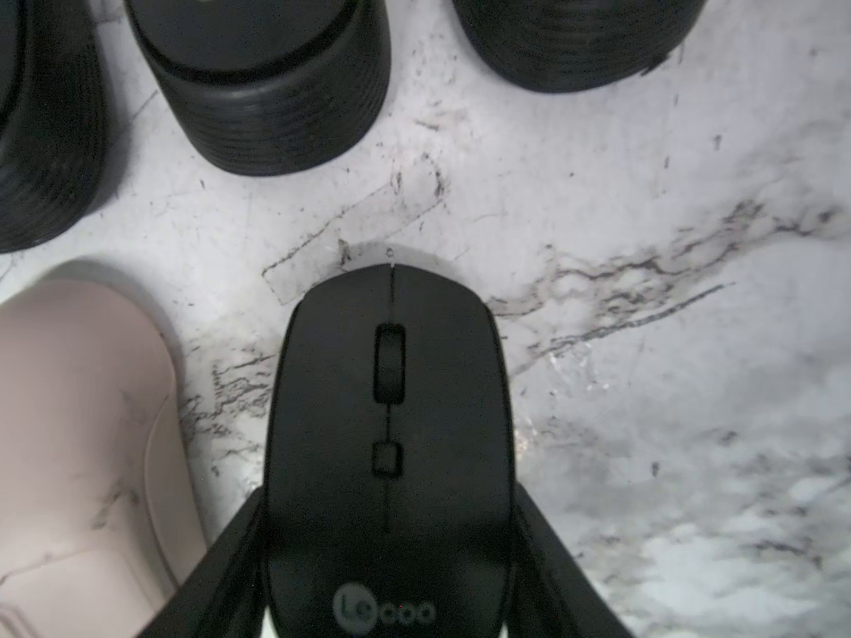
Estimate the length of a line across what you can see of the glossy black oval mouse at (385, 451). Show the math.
Physical size ~ 5.5 cm
Edge pixels: (267, 451), (512, 451)
Size in the image = 512 - 267 = 245 px
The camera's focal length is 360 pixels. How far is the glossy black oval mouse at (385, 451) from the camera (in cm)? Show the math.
Distance = focal length * physical size / size in the image = 360 * 5.5 / 245 = 8.1 cm
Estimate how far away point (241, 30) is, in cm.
7.4
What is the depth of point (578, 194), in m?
0.10
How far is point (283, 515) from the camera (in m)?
0.08
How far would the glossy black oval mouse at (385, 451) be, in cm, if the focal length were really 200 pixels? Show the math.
Distance = focal length * physical size / size in the image = 200 * 5.5 / 245 = 4.5 cm
